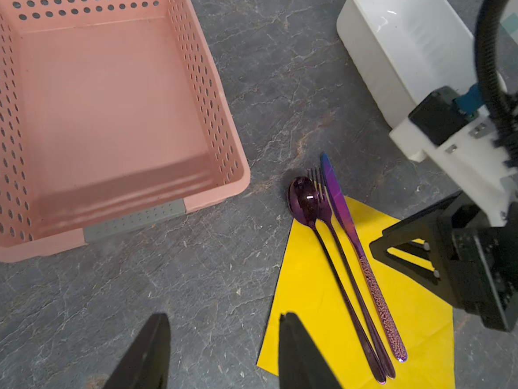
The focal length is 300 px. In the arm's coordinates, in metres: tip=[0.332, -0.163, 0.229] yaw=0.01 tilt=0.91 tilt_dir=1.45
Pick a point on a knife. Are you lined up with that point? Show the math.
Knife: pixel (339, 203)
Where the gripper would land if lowered vertically: (183, 317)
Error right in the image: about 0.182 m
Error up in the image: about 0.114 m
Image right, in the arm's axes = (cos(yaw), sin(yaw)) = (cos(0.01), sin(0.01)) = (1.000, 0.010)
Image up, in the arm's axes = (-sin(yaw), cos(yaw)) = (-0.010, 1.000)
Move = error right * image right + error up * image up = 0.182 * (1.000, 0.010) + 0.114 * (-0.010, 1.000) = (0.181, 0.116) m
New position = tip + move = (0.332, -0.163) + (0.181, 0.116) = (0.513, -0.047) m
Length of the move = sqrt(0.181^2 + 0.116^2) = 0.215 m
Lined up (within 0.02 m)? 0.215 >= 0.02, so no
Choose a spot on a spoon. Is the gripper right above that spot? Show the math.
Spoon: pixel (303, 201)
Where the gripper would land if lowered vertically: (183, 317)
Error right in the image: about 0.130 m
Error up in the image: about 0.110 m
Image right, in the arm's axes = (cos(yaw), sin(yaw)) = (cos(0.01), sin(0.01)) = (1.000, 0.010)
Image up, in the arm's axes = (-sin(yaw), cos(yaw)) = (-0.010, 1.000)
Move = error right * image right + error up * image up = 0.130 * (1.000, 0.010) + 0.110 * (-0.010, 1.000) = (0.129, 0.111) m
New position = tip + move = (0.332, -0.163) + (0.129, 0.111) = (0.461, -0.052) m
Length of the move = sqrt(0.129^2 + 0.111^2) = 0.170 m
Lined up (within 0.02 m)? 0.170 >= 0.02, so no
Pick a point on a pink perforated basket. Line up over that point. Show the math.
Pink perforated basket: pixel (109, 148)
Where the gripper would land if lowered vertically: (183, 317)
Error right in the image: about -0.091 m
Error up in the image: about 0.164 m
Image right, in the arm's axes = (cos(yaw), sin(yaw)) = (cos(0.01), sin(0.01)) = (1.000, 0.010)
Image up, in the arm's axes = (-sin(yaw), cos(yaw)) = (-0.010, 1.000)
Move = error right * image right + error up * image up = -0.091 * (1.000, 0.010) + 0.164 * (-0.010, 1.000) = (-0.093, 0.163) m
New position = tip + move = (0.332, -0.163) + (-0.093, 0.163) = (0.239, 0.000) m
Length of the move = sqrt((-0.093)^2 + 0.163^2) = 0.188 m
Lined up before moving (within 0.02 m)? 0.188 >= 0.02, so no
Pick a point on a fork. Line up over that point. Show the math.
Fork: pixel (315, 174)
Where the gripper would land if lowered vertically: (183, 317)
Error right in the image: about 0.160 m
Error up in the image: about 0.150 m
Image right, in the arm's axes = (cos(yaw), sin(yaw)) = (cos(0.01), sin(0.01)) = (1.000, 0.010)
Image up, in the arm's axes = (-sin(yaw), cos(yaw)) = (-0.010, 1.000)
Move = error right * image right + error up * image up = 0.160 * (1.000, 0.010) + 0.150 * (-0.010, 1.000) = (0.159, 0.152) m
New position = tip + move = (0.332, -0.163) + (0.159, 0.152) = (0.491, -0.011) m
Length of the move = sqrt(0.159^2 + 0.152^2) = 0.220 m
Lined up before moving (within 0.02 m)? 0.220 >= 0.02, so no
